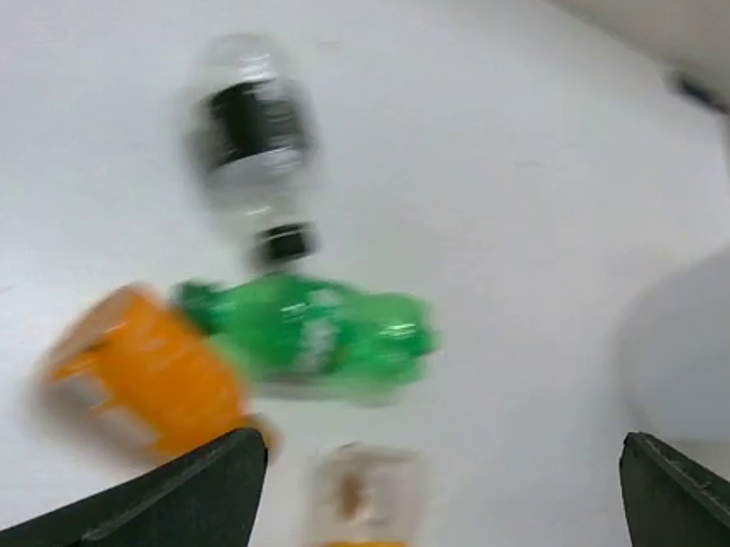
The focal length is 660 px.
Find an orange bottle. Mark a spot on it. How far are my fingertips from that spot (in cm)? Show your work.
Where the fingertips would meet: pixel (439, 445), depth ≈ 14.9 cm
Orange bottle: pixel (133, 361), depth ≈ 30.4 cm
Ahead = object depth - fingertip depth = 30.4 - 14.9 = 15.5 cm
Right of the fingertips ≈ -14.9 cm
Down from the fingertips ≈ -2.2 cm
Total distance = sqrt(ahead^2 + right^2 + down^2) = sqrt(15.5^2 + (-14.9)^2 + (-2.2)^2) = 21.6 cm
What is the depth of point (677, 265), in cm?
73.4
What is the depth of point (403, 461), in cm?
46.1
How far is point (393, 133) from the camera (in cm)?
52.4
